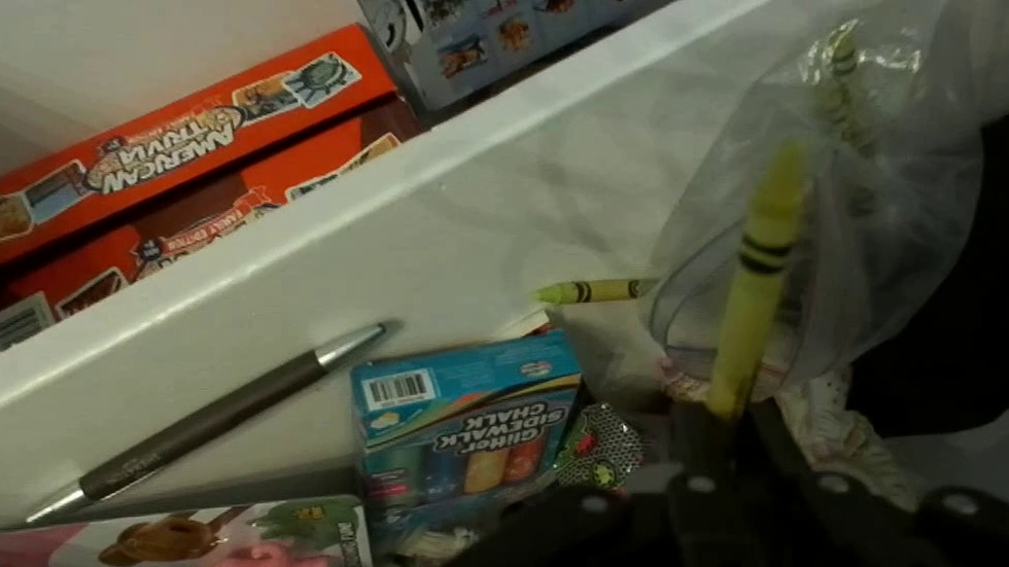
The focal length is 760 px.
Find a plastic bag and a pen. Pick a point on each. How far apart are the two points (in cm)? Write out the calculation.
Plastic bag: pixel (863, 94), depth ≈ 28.1 cm
Pen: pixel (282, 382), depth ≈ 26.2 cm
Gap across the image ≈ 23.4 cm
Depth gap = 28.1 - 26.2 = 1.9 cm
Total distance = sqrt(gap across the image^2 + depth gap^2) = sqrt(23.4^2 + 1.9^2) = 23.5 cm
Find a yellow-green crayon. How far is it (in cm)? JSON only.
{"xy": [754, 312], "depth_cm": 13.8}
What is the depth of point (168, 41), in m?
0.44
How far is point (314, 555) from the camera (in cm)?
31.5
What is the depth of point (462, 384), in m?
0.28
